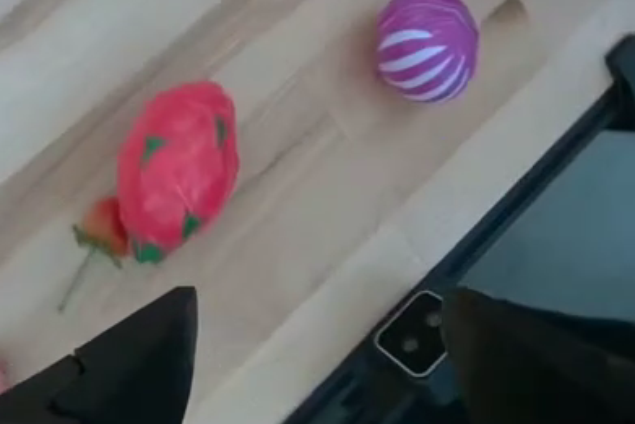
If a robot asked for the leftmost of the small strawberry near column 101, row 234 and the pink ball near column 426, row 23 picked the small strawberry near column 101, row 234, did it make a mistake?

No.

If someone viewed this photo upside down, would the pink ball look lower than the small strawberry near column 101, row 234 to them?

Yes.

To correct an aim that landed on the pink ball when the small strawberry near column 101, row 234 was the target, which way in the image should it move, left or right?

Left.

